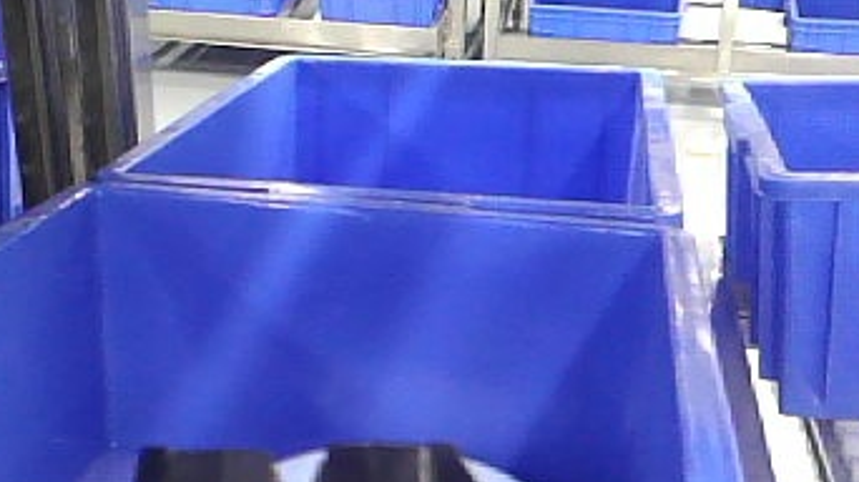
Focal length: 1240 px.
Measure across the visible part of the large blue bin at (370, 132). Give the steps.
Real span ~ 34.7 cm
Endpoints: (177, 123), (671, 148)
Span in the image = sqrt((671 - 177)**2 + (148 - 123)**2) = 495 px
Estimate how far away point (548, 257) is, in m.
0.662
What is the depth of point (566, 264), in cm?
66.0
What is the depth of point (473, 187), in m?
1.147
